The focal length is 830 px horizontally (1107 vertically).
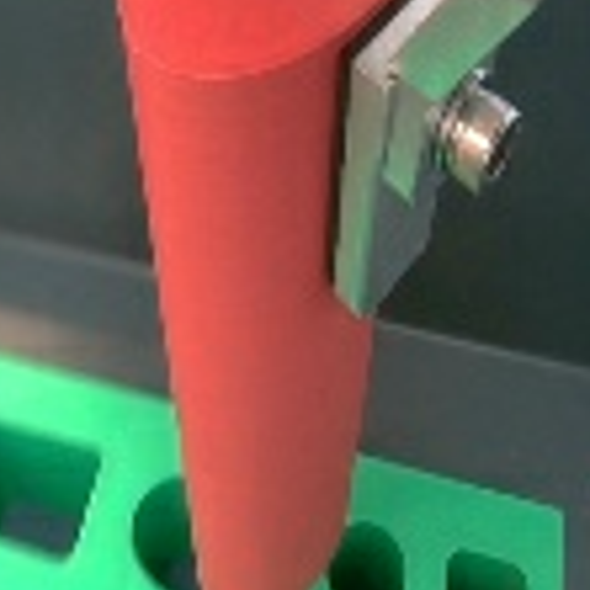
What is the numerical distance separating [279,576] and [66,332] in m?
0.21

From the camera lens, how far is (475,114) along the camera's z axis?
10.9 centimetres

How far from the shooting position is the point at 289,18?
0.11 metres

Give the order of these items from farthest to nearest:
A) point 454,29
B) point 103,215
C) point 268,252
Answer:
point 103,215 → point 268,252 → point 454,29

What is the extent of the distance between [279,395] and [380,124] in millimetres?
57

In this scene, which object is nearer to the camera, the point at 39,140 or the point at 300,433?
the point at 300,433

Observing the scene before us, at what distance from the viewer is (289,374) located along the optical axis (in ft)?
0.50

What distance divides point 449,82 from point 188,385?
2.92 inches

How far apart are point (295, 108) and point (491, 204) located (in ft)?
0.84

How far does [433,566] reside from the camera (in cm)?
28.1

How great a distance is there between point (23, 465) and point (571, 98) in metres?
0.24

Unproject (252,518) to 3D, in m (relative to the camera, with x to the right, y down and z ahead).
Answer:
(-0.010, 0.037, 0.183)

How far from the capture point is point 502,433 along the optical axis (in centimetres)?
36.6

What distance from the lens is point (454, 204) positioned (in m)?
0.36

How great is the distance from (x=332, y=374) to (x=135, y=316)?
24.6cm

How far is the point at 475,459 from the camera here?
359 mm

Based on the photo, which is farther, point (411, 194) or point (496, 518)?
point (496, 518)

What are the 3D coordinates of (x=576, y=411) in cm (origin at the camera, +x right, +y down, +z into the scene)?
(12.4, 3.9, 37.2)

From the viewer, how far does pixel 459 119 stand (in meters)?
0.11

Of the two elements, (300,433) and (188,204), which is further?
(300,433)

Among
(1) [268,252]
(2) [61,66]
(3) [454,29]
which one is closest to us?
(3) [454,29]

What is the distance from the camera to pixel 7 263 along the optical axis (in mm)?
405

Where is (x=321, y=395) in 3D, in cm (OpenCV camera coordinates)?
(0.5, 1.5, 16.3)
